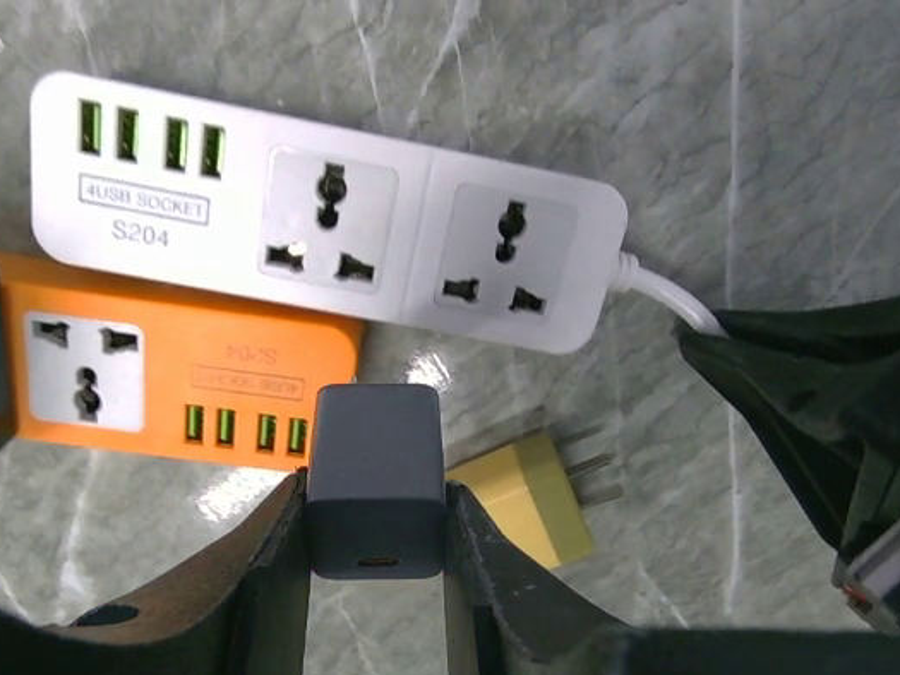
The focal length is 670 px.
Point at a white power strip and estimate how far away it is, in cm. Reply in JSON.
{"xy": [163, 187], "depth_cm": 17.6}
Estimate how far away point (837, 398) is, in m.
0.136
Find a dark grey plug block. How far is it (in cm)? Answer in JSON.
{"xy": [376, 506], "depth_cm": 12.8}
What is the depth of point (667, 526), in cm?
25.7
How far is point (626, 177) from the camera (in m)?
0.207
